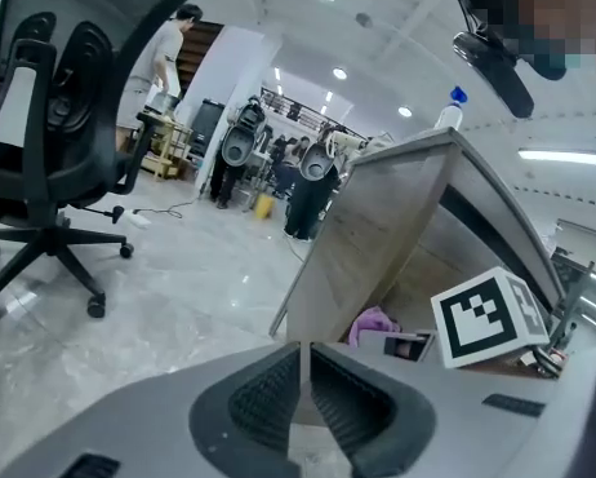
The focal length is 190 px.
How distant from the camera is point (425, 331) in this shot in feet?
0.496

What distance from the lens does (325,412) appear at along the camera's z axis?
87 millimetres

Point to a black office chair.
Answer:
[57,113]

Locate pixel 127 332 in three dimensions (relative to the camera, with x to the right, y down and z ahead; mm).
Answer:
(-538, 288, 459)

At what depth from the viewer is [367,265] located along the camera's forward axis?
0.979 feet

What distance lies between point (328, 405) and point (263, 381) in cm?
4.4

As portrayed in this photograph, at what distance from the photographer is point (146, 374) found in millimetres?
390

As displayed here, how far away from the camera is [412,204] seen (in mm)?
245

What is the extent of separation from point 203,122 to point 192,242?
252.4 centimetres

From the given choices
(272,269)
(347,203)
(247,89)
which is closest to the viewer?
(347,203)

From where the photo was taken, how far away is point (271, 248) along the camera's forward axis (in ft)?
5.627

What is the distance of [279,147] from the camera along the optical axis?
10.119ft

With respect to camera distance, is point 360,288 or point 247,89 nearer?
point 360,288

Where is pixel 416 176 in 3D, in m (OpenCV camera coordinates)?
(0.176, -0.095, 0.262)

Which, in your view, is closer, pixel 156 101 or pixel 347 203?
pixel 347 203

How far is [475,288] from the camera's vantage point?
12.5 cm

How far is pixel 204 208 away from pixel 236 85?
6.144 feet

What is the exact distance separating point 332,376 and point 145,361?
0.636 m
